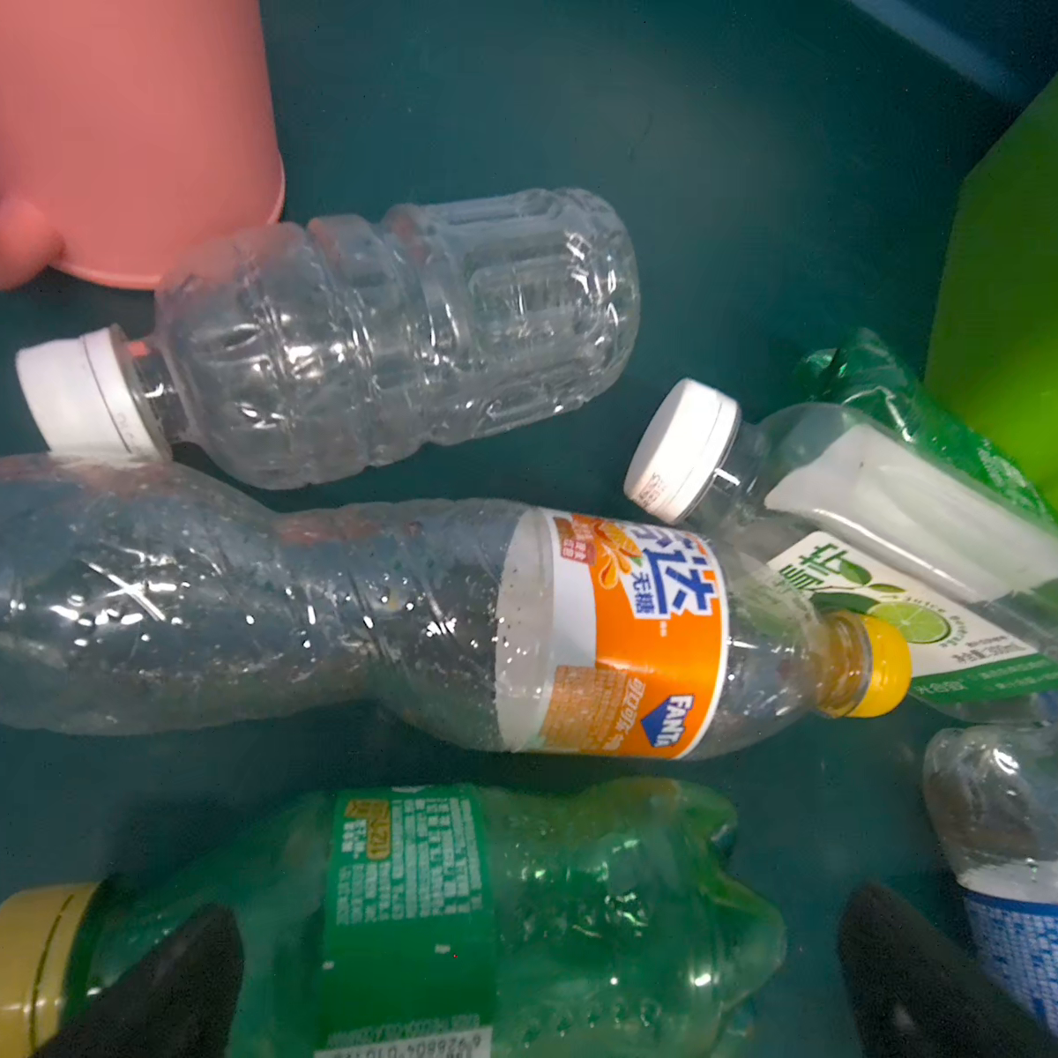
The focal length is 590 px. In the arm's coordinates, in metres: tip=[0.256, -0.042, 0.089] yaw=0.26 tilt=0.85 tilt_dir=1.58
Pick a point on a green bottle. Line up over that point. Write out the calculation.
Green bottle: at (457, 920)
Spot straight below the gripper: (492, 900)
Error right in the image ≈ -0.006 m
Error up in the image ≈ -0.003 m
Image right, in the arm's axes = (cos(yaw), sin(yaw)) = (cos(0.26), sin(0.26)) = (0.966, 0.257)
Image up, in the arm's axes = (-sin(yaw), cos(yaw)) = (-0.257, 0.966)
Move = error right × image right + error up × image up = -0.006 × (0.966, 0.257) + (-0.003) × (-0.257, 0.966) = (-0.005, -0.004) m
Target = tip + move = (0.256, -0.042) + (-0.005, -0.004) = (0.251, -0.046) m
Distance to move = √((-0.005)² + (-0.004)²) = 0.006 m
Already lined up (within 0.02 m)? 0.006 < 0.02, so yes
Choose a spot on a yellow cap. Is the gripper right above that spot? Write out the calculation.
Yellow cap: at (10, 1001)
Spot straight below the gripper: (492, 900)
Error right in the image ≈ -0.082 m
Error up in the image ≈ -0.013 m
Image right, in the arm's axes = (cos(yaw), sin(yaw)) = (cos(0.26), sin(0.26)) = (0.966, 0.257)
Image up, in the arm's axes = (-sin(yaw), cos(yaw)) = (-0.257, 0.966)
Move = error right × image right + error up × image up = -0.082 × (0.966, 0.257) + (-0.013) × (-0.257, 0.966) = (-0.076, -0.034) m
Target = tip + move = (0.256, -0.042) + (-0.076, -0.034) = (0.180, -0.076) m
Distance to move = √((-0.076)² + (-0.034)²) = 0.083 m
Lined up (within 0.02 m)? 0.083 ≥ 0.02, so no
